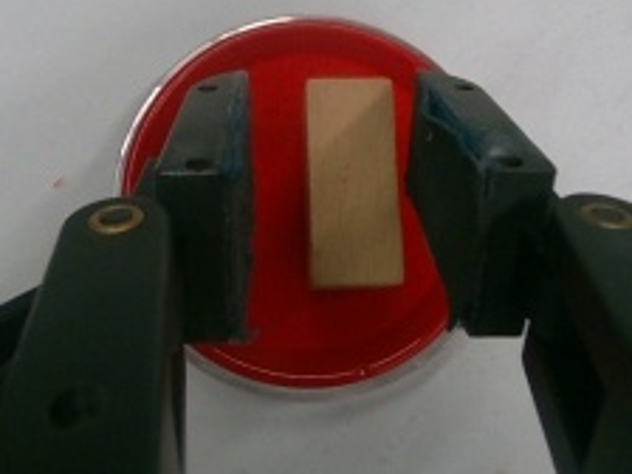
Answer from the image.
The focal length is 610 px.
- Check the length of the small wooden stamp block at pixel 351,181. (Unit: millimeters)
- 34 millimeters
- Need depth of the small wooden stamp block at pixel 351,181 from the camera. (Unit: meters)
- 0.100 meters
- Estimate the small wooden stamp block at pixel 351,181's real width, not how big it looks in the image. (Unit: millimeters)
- 14 millimeters
